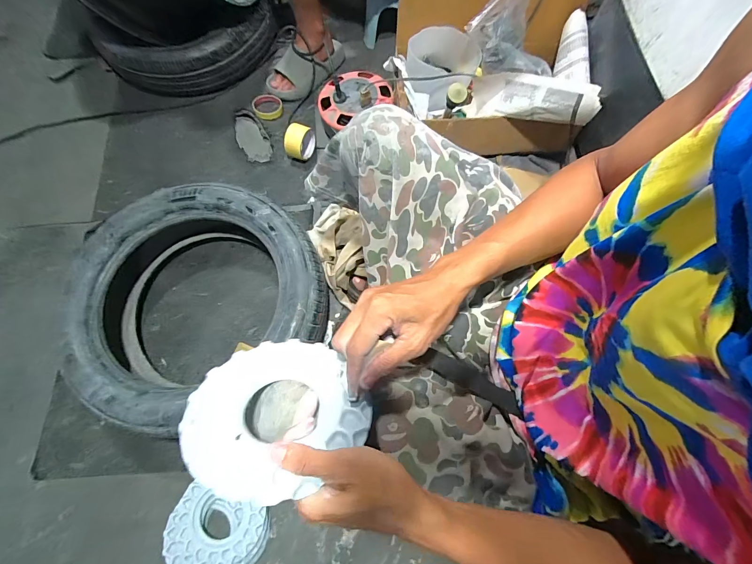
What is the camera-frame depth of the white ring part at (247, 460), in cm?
31.9
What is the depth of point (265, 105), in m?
0.96
